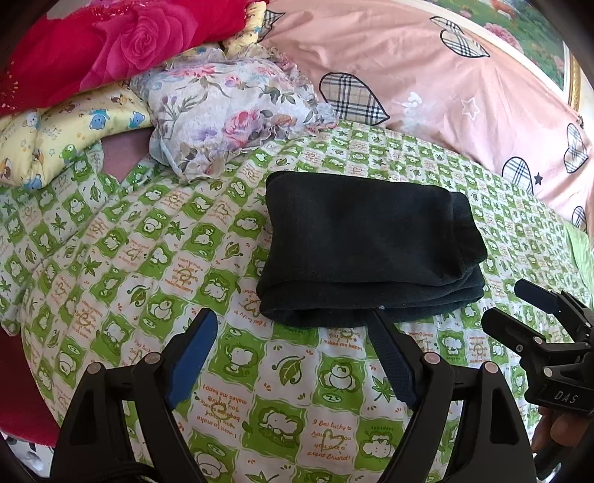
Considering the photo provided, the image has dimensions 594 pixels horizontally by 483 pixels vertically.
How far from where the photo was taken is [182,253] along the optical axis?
219mm

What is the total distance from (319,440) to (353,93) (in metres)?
0.625

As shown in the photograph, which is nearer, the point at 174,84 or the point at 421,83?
the point at 174,84

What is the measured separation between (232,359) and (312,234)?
11.7 centimetres

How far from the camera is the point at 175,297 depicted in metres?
0.184

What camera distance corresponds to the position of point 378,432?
12.1 centimetres

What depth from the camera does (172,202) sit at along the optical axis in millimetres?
269

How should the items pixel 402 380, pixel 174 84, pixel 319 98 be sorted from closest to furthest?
pixel 402 380 → pixel 174 84 → pixel 319 98

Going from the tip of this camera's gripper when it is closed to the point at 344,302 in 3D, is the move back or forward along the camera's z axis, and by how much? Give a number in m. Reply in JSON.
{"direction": "forward", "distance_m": 0.027}

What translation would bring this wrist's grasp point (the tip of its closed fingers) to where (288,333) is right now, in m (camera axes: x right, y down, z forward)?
(-0.002, 0.034, 0.049)

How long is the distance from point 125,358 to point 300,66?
2.183 ft

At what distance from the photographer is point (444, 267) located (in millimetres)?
185

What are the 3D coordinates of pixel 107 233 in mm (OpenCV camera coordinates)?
(-232, -20, 218)

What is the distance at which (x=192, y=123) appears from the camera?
29.4cm

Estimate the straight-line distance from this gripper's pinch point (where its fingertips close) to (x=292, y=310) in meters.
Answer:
0.042

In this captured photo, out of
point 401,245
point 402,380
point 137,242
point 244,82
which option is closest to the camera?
point 402,380

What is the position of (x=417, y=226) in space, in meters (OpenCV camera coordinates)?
(0.127, -0.023, 0.206)

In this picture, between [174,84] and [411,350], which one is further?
[174,84]

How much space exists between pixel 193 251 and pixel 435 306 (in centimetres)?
25.6

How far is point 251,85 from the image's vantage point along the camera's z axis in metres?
0.352

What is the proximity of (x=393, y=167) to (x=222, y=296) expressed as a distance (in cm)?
36.9

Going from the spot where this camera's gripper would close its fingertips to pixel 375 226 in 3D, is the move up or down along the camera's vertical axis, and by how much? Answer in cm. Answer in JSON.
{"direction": "up", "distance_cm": 5.7}

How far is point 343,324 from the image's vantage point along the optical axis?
182 mm

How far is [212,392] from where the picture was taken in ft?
0.450

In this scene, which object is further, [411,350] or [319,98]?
[319,98]

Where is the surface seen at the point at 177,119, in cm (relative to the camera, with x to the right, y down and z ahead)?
(-17.9, -20.4, 28.3)

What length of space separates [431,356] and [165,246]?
0.248 meters
